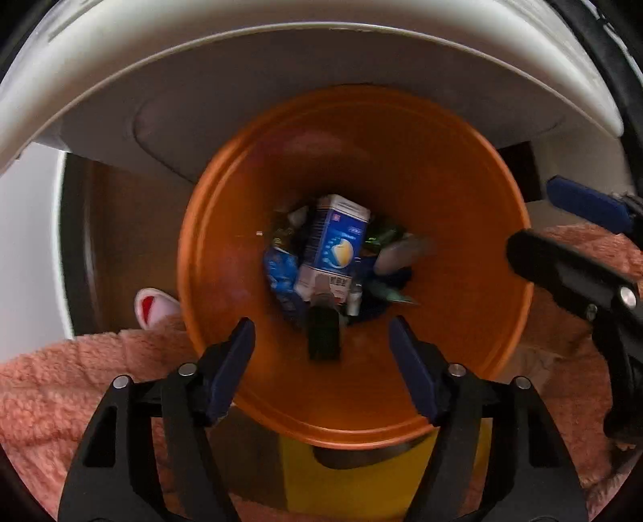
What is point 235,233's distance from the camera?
177mm

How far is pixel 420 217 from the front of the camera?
0.265 metres

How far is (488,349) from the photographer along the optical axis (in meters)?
0.156

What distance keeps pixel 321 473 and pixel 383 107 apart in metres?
0.375

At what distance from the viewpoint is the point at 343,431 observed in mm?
135

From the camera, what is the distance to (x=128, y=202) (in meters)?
0.345

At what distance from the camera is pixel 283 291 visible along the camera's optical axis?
0.286 meters

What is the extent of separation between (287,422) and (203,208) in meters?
0.134

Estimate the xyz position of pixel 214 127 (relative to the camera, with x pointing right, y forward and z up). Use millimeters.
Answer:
(-78, 145, 96)

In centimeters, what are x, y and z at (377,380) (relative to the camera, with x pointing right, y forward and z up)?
(5.0, 20.6, -11.1)

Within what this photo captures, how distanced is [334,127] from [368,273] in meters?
0.207

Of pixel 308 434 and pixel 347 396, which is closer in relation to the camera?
pixel 308 434

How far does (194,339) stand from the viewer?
115mm

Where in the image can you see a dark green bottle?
[323,335]

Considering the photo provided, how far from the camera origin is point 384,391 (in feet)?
0.612

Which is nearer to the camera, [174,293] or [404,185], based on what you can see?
[404,185]

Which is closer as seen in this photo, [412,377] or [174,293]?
[412,377]

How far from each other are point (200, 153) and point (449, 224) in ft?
0.808
